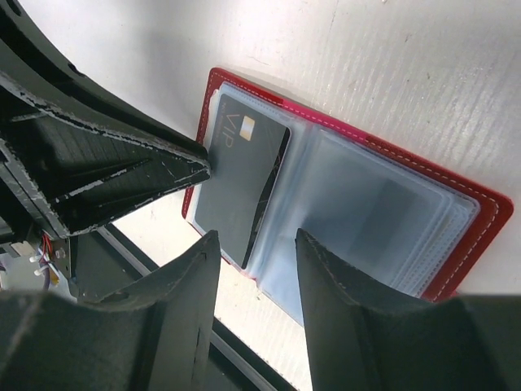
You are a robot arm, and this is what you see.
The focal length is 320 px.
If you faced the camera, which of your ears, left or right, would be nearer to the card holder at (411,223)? left
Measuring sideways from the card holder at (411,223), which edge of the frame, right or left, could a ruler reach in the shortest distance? right
